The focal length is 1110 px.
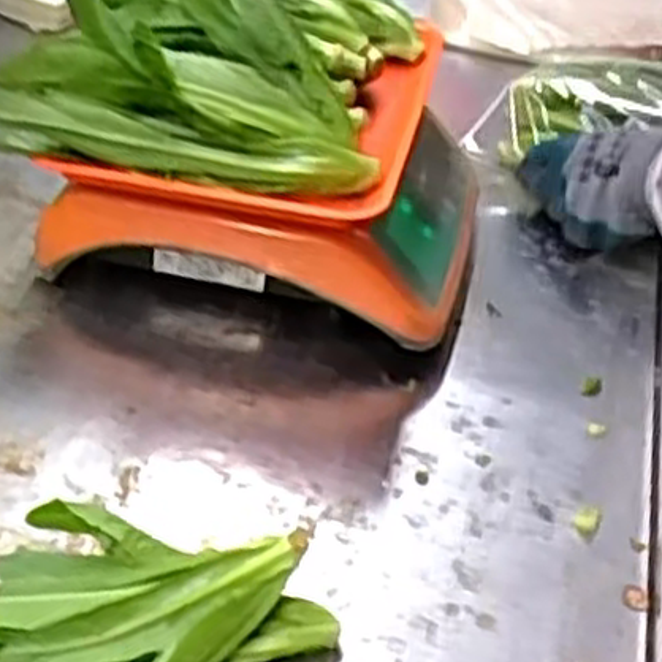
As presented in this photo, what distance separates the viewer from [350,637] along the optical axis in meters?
0.574

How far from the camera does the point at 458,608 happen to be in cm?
59.6

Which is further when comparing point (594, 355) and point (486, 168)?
point (486, 168)

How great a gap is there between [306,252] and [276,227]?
0.026m

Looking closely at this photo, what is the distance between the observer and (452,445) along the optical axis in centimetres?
68.9

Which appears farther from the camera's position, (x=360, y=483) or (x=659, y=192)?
(x=659, y=192)

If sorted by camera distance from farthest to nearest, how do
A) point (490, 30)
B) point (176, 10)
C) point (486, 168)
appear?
point (490, 30) > point (486, 168) > point (176, 10)

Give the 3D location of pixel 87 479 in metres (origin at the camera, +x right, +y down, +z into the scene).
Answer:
(-0.143, 0.087, 0.642)

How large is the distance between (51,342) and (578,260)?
399 mm

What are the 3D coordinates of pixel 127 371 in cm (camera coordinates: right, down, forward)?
(-13.6, 2.7, 73.8)

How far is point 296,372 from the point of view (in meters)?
0.745

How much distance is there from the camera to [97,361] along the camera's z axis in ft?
2.430

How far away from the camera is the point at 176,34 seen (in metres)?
0.707

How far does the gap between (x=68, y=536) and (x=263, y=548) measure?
120 millimetres

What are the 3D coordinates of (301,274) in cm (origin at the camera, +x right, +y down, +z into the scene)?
(-1.9, -3.6, 72.1)

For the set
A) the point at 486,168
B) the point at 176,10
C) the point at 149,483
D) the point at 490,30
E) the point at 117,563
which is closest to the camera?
the point at 117,563

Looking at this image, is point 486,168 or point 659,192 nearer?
point 659,192

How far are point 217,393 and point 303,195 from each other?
0.149 m

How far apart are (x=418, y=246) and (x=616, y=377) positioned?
160 millimetres

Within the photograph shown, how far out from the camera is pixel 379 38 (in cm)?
81.6

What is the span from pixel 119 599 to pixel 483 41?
740 mm

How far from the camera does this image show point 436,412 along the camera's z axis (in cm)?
71.5

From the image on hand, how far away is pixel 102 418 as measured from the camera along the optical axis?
0.683 m
